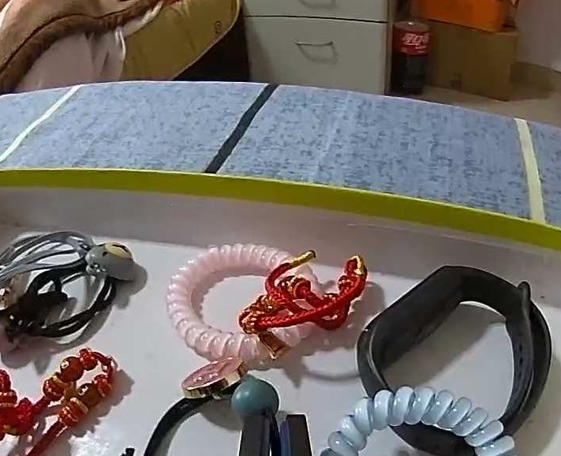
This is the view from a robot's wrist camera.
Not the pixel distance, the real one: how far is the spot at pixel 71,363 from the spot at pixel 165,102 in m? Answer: I'd say 0.204 metres.
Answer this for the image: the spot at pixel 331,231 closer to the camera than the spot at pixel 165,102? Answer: Yes
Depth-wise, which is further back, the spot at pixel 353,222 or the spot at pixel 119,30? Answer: The spot at pixel 119,30 is the more distant one.
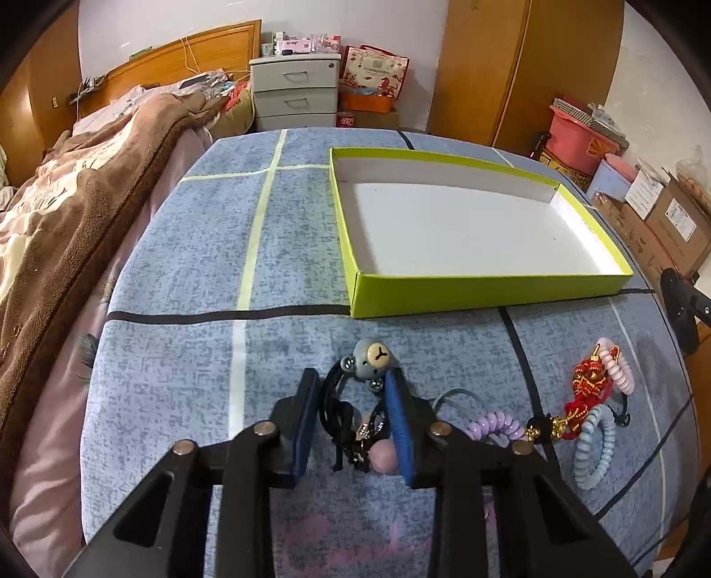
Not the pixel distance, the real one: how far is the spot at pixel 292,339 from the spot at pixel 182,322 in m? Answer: I'd say 0.065 metres.
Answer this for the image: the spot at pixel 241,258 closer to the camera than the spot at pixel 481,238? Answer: Yes
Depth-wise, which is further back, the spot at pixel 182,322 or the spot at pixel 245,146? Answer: The spot at pixel 245,146 is the more distant one.
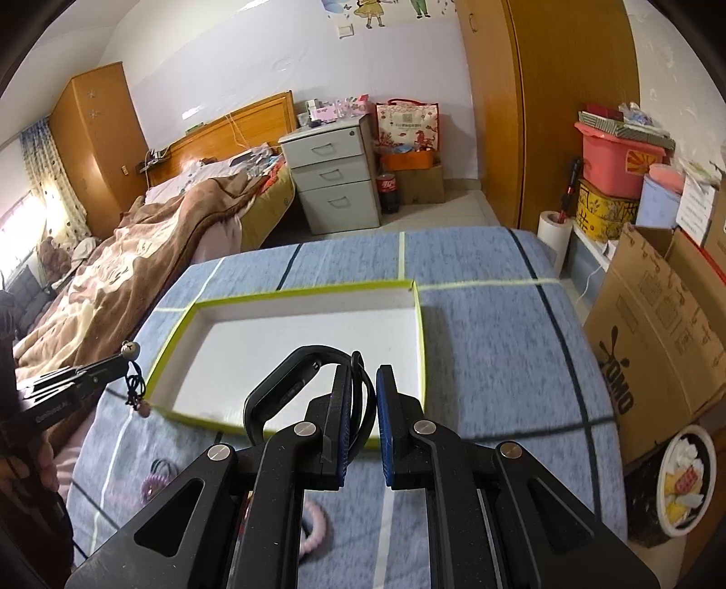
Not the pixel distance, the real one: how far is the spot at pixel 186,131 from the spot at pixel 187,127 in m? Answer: I'd say 0.034 metres.
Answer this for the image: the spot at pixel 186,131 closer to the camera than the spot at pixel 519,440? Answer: No
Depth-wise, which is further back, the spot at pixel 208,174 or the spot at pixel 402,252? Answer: The spot at pixel 208,174 is the more distant one.
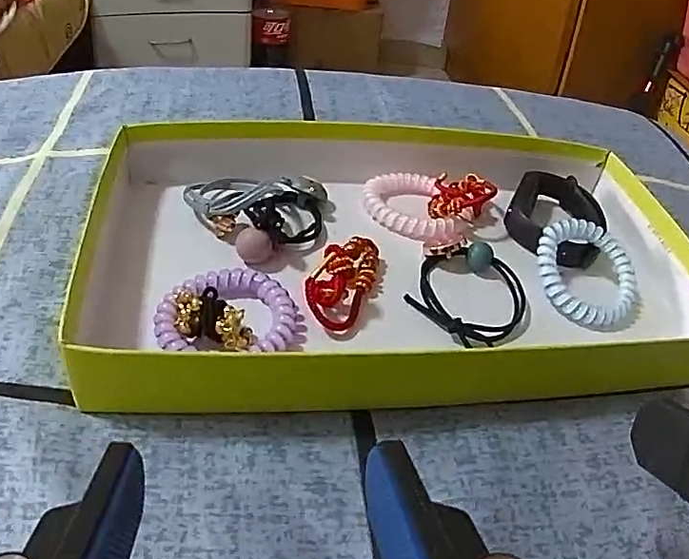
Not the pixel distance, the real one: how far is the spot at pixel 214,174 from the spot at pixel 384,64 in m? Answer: I'd say 1.642 metres.
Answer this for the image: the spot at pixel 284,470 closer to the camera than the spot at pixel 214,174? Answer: Yes
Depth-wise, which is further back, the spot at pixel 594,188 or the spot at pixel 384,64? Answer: The spot at pixel 384,64 is the more distant one.
